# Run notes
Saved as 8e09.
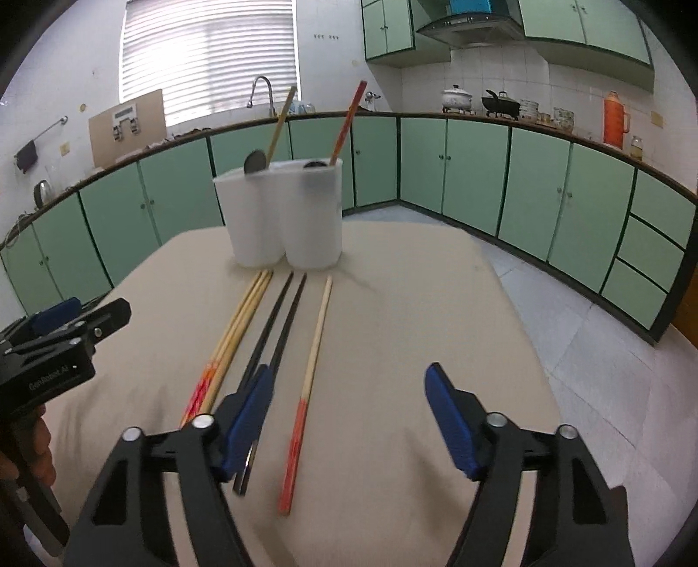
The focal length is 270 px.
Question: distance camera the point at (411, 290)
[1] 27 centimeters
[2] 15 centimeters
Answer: 1

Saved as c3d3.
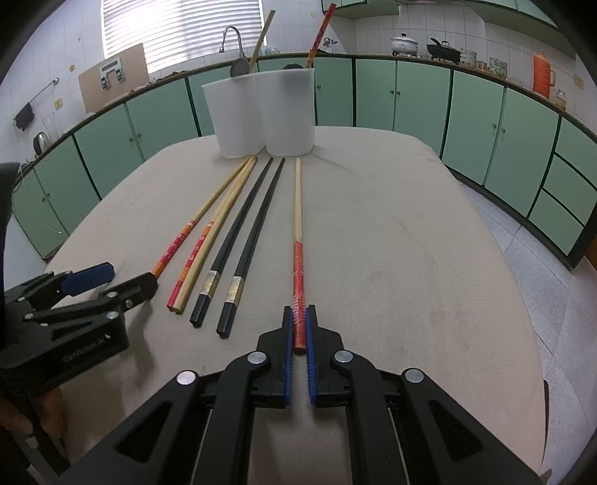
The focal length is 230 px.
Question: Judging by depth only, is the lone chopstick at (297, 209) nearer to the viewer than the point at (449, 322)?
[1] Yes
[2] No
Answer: 2

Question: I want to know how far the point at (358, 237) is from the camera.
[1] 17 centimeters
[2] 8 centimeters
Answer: 1

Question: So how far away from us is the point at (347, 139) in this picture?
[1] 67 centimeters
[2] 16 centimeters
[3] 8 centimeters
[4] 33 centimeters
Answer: 4

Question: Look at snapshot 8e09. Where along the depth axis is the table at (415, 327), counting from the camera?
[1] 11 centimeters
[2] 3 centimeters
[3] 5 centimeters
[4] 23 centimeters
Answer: 4

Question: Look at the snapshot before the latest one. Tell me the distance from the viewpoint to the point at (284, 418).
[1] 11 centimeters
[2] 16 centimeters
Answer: 2

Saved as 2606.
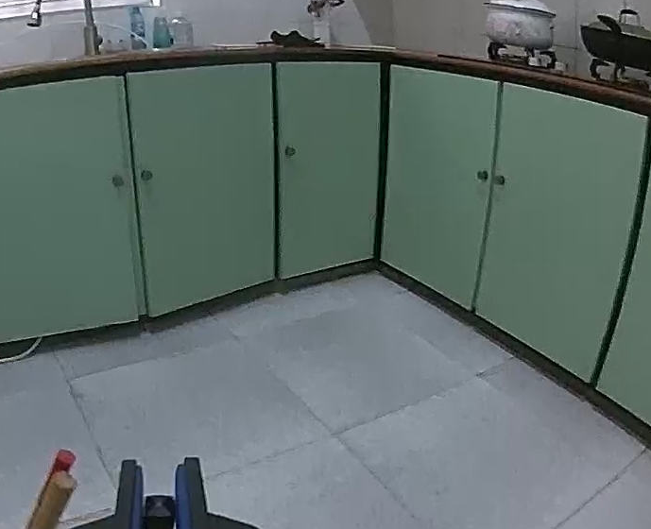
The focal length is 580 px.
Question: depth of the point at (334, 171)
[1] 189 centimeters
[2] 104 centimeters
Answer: 1

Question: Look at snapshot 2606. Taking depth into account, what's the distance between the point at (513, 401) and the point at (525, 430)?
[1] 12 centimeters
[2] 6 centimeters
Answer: 1

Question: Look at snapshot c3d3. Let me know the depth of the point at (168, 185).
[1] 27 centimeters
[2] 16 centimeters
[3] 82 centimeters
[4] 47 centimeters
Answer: 1

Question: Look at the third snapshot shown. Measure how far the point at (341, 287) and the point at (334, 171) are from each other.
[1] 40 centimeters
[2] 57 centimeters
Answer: 1

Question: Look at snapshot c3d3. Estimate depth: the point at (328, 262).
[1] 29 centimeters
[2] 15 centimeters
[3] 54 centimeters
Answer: 2

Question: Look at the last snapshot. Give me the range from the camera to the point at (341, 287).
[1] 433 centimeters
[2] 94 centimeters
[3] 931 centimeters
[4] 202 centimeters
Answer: 4

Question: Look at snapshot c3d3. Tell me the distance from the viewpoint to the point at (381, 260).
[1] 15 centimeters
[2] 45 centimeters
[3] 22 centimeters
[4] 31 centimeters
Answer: 1

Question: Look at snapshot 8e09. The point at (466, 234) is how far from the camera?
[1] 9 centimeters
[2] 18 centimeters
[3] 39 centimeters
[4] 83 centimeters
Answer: 3

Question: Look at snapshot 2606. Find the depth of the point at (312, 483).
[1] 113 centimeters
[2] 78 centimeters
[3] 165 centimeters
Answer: 1

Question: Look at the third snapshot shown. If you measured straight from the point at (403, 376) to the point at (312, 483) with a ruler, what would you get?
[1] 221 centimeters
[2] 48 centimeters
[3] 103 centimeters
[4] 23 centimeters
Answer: 2

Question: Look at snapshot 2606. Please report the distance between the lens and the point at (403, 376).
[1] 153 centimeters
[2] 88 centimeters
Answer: 1

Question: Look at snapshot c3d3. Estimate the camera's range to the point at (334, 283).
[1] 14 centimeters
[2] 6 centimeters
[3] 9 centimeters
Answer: 1

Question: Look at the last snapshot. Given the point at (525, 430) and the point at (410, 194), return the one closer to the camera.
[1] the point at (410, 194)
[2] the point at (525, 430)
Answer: 2

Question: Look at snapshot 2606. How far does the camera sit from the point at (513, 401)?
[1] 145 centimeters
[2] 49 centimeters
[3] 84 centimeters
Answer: 1

